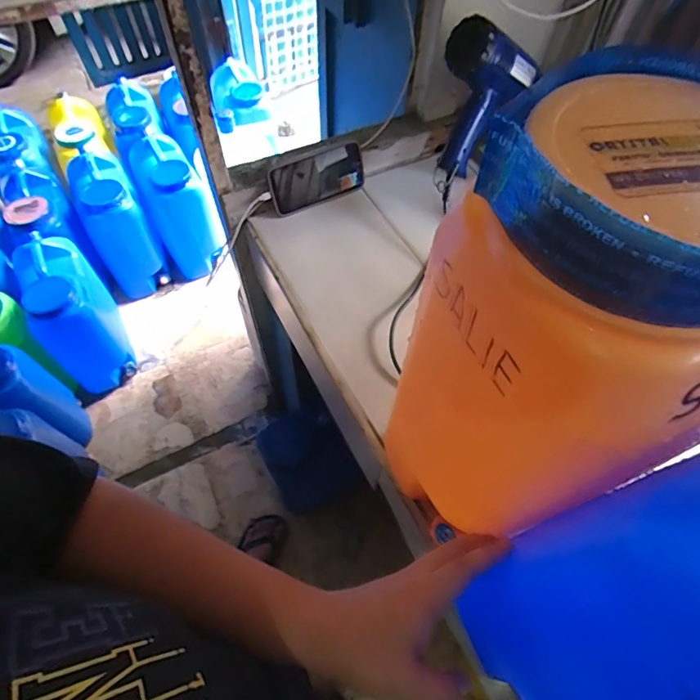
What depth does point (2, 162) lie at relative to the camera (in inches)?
56.28

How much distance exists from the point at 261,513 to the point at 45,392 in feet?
2.099

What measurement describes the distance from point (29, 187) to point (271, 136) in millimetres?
819

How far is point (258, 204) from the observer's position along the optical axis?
0.731 m

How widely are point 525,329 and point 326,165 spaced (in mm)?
617

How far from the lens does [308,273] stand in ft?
2.510

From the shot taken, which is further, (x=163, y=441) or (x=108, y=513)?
(x=163, y=441)

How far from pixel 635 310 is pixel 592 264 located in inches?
0.95

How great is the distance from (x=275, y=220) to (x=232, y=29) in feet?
5.318

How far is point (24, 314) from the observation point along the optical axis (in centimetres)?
116.0

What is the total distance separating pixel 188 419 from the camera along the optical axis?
144.7 centimetres

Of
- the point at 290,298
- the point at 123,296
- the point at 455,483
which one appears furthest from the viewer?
the point at 123,296

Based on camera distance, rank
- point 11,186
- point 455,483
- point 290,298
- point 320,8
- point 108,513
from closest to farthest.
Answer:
point 108,513
point 455,483
point 290,298
point 320,8
point 11,186

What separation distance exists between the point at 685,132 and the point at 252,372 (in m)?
1.420

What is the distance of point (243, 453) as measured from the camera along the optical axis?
4.589ft

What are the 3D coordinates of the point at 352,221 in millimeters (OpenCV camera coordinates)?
(5, -217, 779)

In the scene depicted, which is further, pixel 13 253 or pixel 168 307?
pixel 168 307

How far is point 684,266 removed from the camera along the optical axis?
0.145 meters

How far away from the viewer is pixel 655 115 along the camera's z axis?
0.607 feet

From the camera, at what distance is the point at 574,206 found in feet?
0.512

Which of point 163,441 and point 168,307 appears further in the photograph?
point 168,307

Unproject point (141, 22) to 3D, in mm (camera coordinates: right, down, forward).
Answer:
(-990, -1558, 2199)

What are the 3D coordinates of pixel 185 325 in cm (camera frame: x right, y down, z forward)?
(-59.6, -8.7, 167.1)
